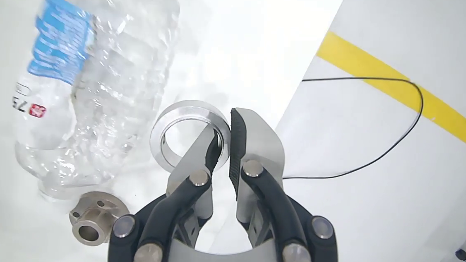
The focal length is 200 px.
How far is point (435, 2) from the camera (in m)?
0.759
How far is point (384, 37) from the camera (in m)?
0.755
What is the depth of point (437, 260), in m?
1.014
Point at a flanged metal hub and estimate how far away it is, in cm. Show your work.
Pixel: (94, 220)
Opposite edges: (78, 241), (111, 195)
Size in pixels = √((111 - 78)² + (241 - 195)²) = 57 px
Real size ≈ 4.5 cm
Distance = focal length · real size / size in pixels = 200 · 4.5 / 57 = 15.8 cm
